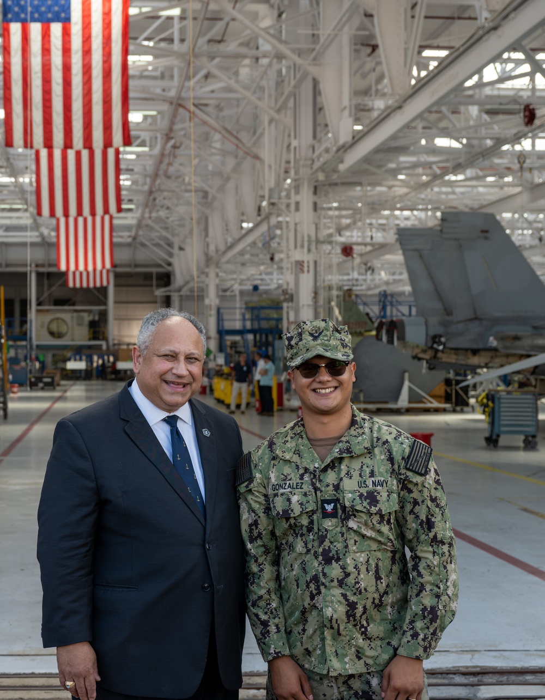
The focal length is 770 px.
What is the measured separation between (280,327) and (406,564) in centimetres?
2956

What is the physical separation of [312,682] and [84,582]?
81 centimetres

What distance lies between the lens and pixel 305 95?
61.3 feet

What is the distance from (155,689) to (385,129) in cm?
1290

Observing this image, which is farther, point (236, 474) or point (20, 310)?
point (20, 310)

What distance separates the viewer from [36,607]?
5.20m

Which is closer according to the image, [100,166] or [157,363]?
[157,363]

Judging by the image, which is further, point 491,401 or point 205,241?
point 205,241

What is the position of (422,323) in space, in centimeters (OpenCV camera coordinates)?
(363, -64, 1859)

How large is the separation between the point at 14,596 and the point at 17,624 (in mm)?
657

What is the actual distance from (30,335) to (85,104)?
42319 millimetres

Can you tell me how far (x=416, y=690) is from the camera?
2.42 metres

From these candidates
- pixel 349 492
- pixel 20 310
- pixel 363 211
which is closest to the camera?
pixel 349 492

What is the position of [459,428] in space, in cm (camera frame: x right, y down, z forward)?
(437, 185, 1791)

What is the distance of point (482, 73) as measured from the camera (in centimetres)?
1305

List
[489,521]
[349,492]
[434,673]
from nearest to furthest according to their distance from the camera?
[349,492]
[434,673]
[489,521]

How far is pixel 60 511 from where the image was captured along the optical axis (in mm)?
2471

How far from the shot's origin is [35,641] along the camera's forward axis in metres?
4.52

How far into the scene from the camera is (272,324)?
33.3 meters

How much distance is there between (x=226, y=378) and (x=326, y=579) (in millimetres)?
23425

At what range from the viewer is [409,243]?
18109 mm

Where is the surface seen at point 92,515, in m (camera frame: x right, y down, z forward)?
(-0.58, 0.54, 2.49)

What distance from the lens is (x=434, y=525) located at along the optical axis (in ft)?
8.17
